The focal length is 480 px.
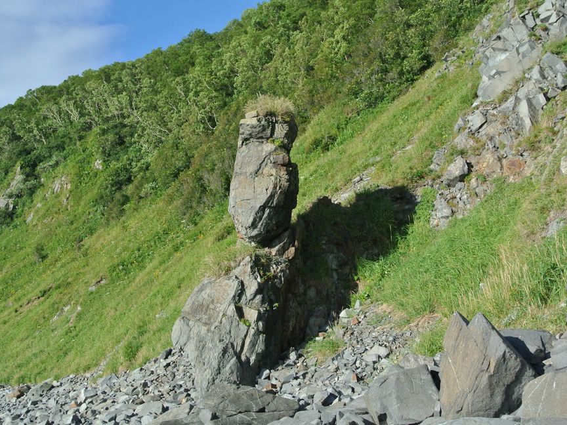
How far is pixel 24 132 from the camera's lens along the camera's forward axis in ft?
171

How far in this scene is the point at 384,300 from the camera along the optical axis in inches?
392

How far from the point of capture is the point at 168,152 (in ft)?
105

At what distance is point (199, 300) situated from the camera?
396 inches

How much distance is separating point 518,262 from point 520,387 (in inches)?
119

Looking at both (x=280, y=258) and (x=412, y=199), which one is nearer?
(x=280, y=258)

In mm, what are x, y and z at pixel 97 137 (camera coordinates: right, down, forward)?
(-16194, -6542, 41694)

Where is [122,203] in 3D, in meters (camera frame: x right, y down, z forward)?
(-10.82, -0.60, 32.19)

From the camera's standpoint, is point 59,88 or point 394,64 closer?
point 394,64

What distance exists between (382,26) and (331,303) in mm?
20728

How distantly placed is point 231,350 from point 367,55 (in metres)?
20.8

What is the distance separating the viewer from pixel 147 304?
16662 mm

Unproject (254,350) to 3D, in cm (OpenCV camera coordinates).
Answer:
(-57, 269, 934)

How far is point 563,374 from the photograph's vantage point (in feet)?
14.2

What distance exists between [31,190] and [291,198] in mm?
38514

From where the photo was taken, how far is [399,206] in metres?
13.2

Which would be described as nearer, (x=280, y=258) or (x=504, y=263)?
(x=504, y=263)

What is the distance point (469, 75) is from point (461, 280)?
11312 millimetres

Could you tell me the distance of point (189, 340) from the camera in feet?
32.0

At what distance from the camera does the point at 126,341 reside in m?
14.4

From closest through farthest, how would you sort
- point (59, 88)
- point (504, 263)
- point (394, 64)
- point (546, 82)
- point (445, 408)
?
point (445, 408) < point (504, 263) < point (546, 82) < point (394, 64) < point (59, 88)

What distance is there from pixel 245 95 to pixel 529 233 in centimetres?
2743

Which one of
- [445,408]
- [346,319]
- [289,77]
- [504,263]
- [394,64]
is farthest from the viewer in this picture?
[289,77]
